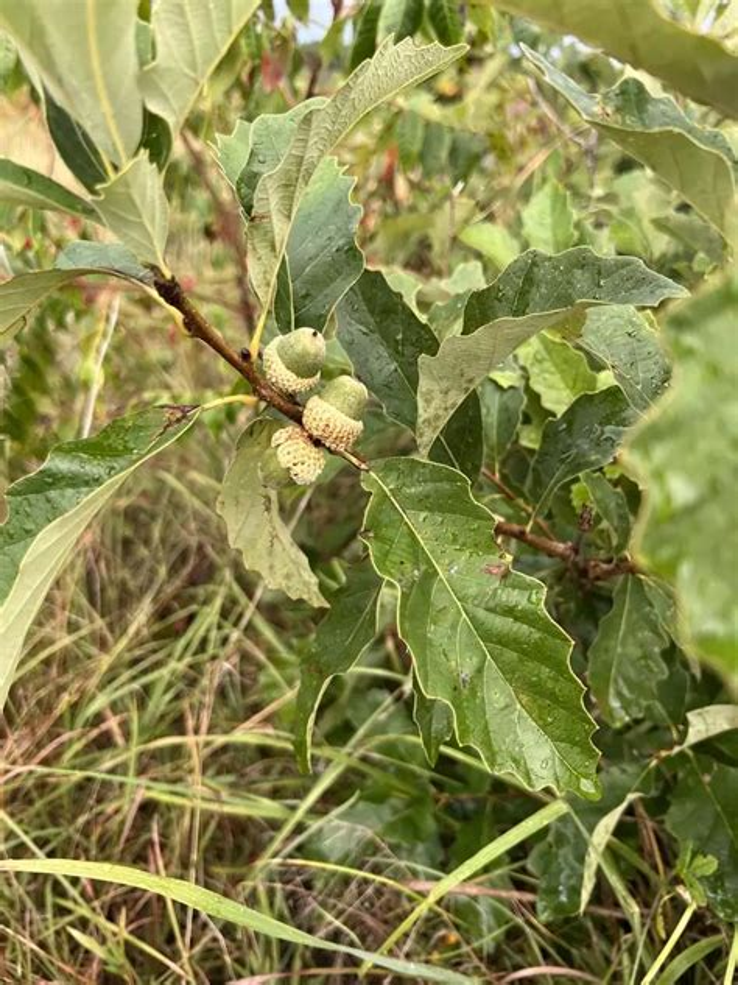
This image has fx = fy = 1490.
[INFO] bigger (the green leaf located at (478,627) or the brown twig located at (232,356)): the green leaf
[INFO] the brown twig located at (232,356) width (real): 0.5cm
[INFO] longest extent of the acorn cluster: 4.0cm
